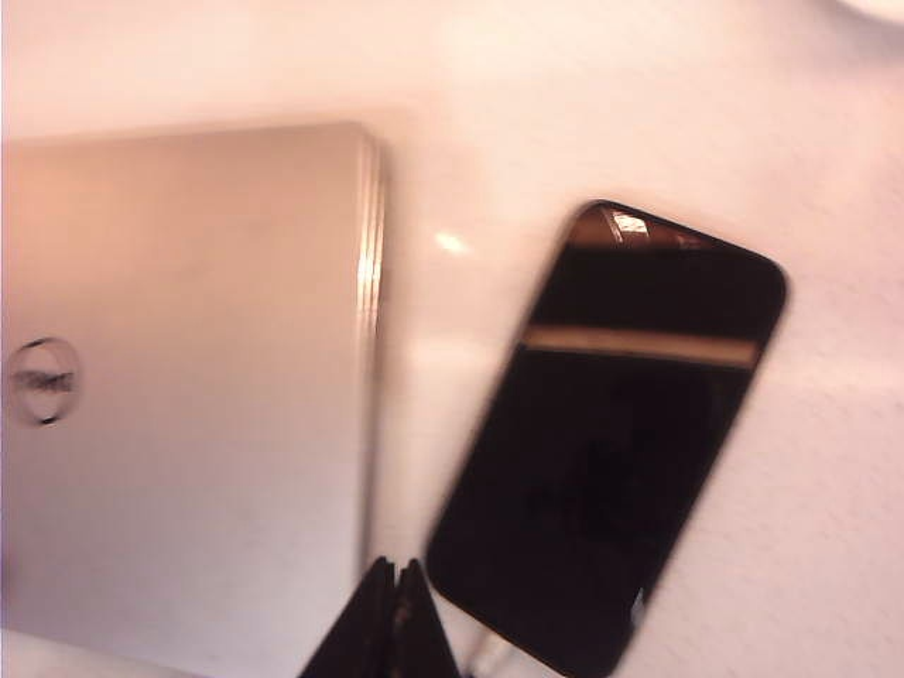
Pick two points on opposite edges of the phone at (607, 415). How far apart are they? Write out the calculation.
Physical span ≈ 16.4 cm
Endpoints: (505, 638), (693, 231)
Span in pixels = √((693 − 505)² + (638 − 231)²) = 448 px
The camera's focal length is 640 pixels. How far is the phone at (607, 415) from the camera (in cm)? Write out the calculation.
Depth = focal length × physical span / span in pixels = 640 × 16.4 / 448 = 23.4 cm
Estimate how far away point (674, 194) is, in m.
0.24
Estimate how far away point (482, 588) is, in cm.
24.3
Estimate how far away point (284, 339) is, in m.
0.27
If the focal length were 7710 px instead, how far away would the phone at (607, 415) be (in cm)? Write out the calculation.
Depth = focal length × physical span / span in pixels = 7710 × 16.4 / 448 = 282.2 cm
